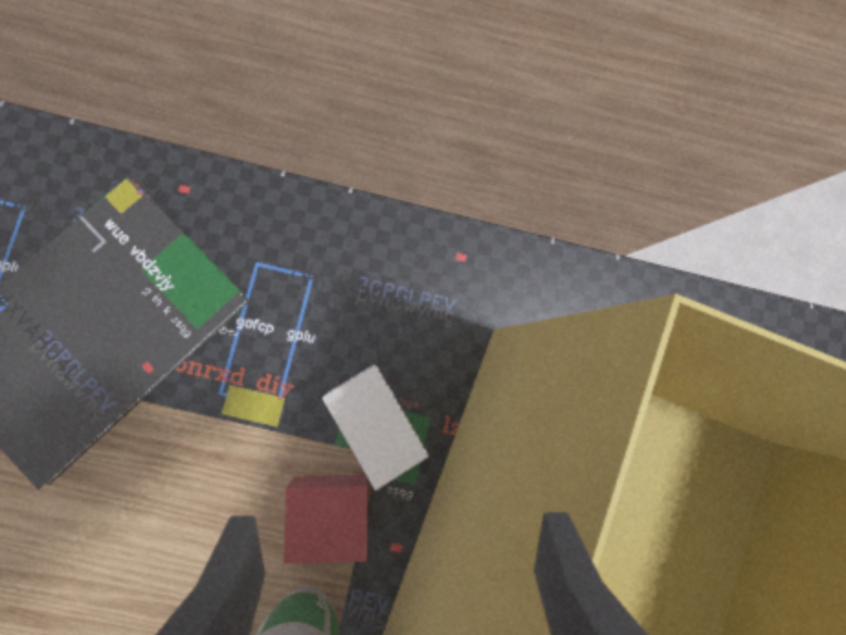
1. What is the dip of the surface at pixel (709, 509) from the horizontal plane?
0 deg.
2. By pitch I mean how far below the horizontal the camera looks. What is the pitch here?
83 deg.
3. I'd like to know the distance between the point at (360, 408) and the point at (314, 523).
79 mm.
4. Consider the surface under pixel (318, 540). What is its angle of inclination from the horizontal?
0 deg.
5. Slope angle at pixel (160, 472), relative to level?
0 deg.
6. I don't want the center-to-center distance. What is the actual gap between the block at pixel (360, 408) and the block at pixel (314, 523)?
5 mm.
